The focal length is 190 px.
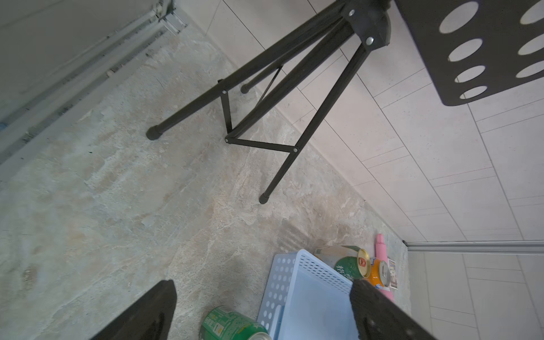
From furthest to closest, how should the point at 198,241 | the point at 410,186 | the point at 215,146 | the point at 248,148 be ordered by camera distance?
1. the point at 410,186
2. the point at 248,148
3. the point at 215,146
4. the point at 198,241

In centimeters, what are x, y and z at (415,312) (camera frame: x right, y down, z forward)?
(60.1, 49.4, 75.0)

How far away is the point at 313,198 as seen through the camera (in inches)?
20.76

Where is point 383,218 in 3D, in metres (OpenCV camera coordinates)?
(0.487, 0.154, 0.776)

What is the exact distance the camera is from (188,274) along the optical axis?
29.7cm

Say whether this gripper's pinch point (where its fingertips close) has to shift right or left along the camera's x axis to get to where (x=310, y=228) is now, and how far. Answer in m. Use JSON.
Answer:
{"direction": "right", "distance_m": 0.119}

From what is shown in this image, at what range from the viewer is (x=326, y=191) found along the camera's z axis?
57.4 centimetres

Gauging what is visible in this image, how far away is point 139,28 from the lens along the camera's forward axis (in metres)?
0.376

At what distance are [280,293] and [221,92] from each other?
0.981 ft

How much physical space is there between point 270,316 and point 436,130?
0.531m

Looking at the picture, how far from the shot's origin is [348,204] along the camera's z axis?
635 mm

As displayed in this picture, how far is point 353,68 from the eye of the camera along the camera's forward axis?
215mm

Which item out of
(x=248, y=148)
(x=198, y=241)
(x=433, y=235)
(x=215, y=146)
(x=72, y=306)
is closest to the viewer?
(x=72, y=306)

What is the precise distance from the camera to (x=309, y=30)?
196 mm

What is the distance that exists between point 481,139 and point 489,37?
40.9 cm

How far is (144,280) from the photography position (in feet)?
0.862

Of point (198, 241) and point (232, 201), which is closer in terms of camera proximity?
point (198, 241)

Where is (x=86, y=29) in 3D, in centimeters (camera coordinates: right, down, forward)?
(-27.7, -22.0, 29.7)

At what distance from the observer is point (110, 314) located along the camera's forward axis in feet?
0.769

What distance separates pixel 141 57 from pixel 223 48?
7.38 inches

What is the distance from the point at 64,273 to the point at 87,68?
29.1 centimetres

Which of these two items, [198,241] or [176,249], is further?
[198,241]

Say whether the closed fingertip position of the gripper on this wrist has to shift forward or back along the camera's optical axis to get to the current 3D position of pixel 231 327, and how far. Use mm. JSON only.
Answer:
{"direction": "forward", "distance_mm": 146}

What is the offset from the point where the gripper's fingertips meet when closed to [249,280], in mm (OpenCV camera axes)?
(-28, 128, 261)

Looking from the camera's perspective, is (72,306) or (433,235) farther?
(433,235)

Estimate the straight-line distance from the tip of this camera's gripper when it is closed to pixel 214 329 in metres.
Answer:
0.224

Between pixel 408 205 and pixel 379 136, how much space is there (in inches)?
13.03
